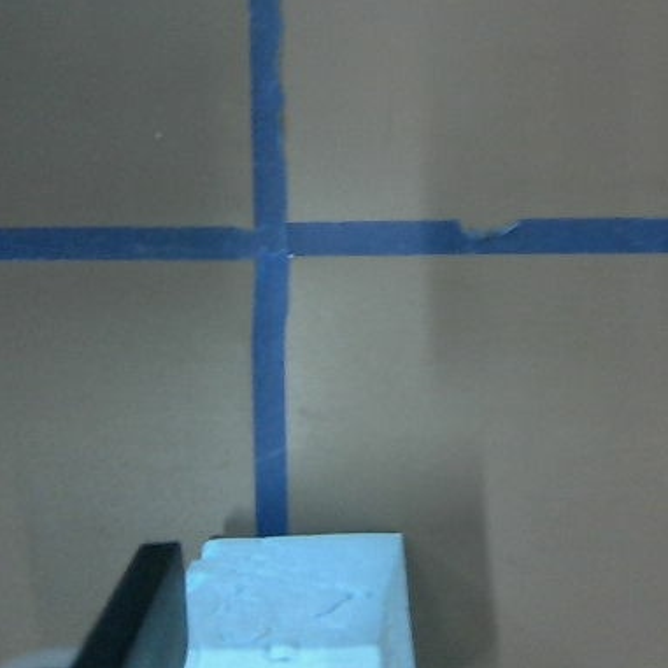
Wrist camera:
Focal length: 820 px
The left/right gap between the gripper fingers and the block measures 2.7 cm to the left.
Looking down the gripper's axis, the fingertips are behind the block by 4.3 cm.
In image space, the end effector points at the block after moving down.
